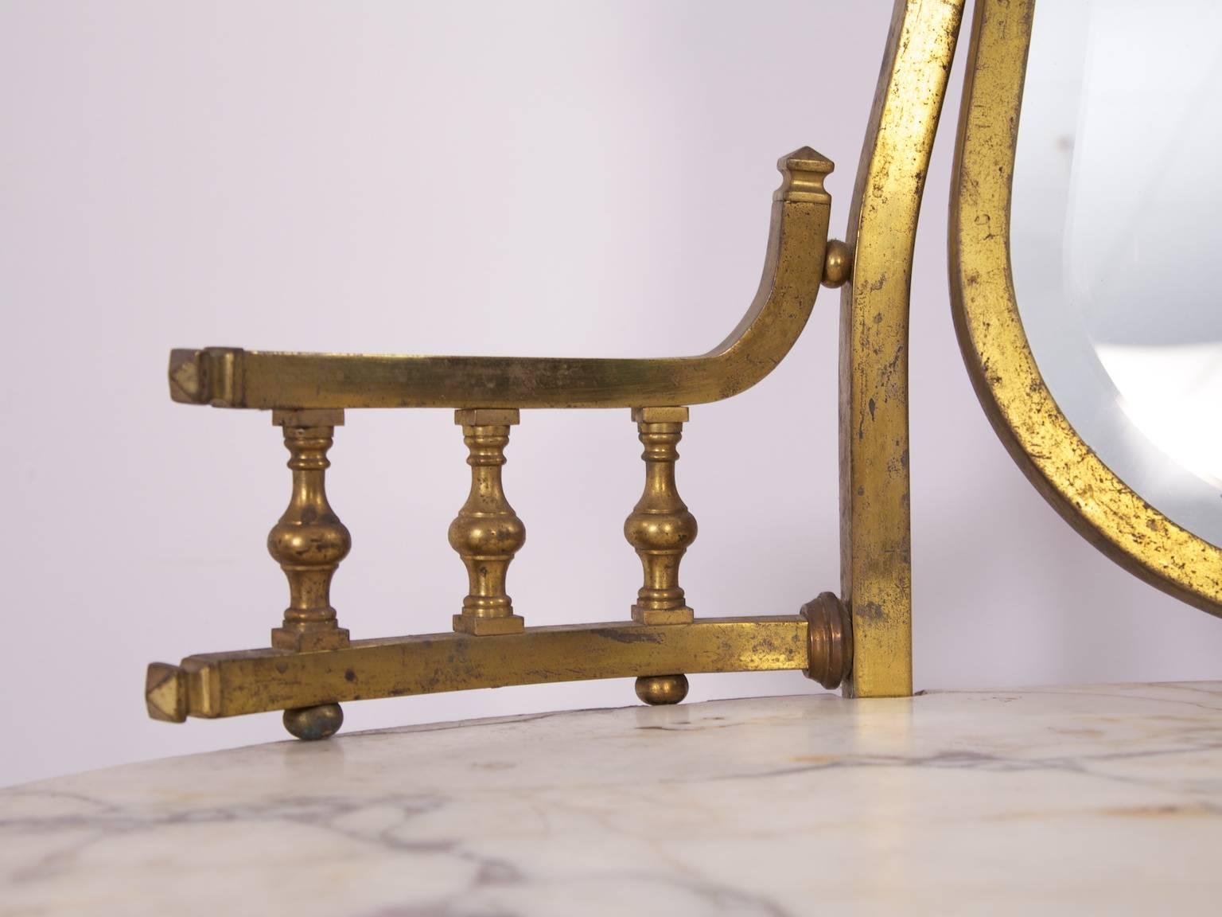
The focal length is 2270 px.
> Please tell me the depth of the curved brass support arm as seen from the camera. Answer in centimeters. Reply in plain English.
The camera's distance to the curved brass support arm comes out to 48.7 centimeters.
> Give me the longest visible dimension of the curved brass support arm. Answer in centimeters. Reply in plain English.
Along its longest axis, the curved brass support arm measures 14.0 centimeters.
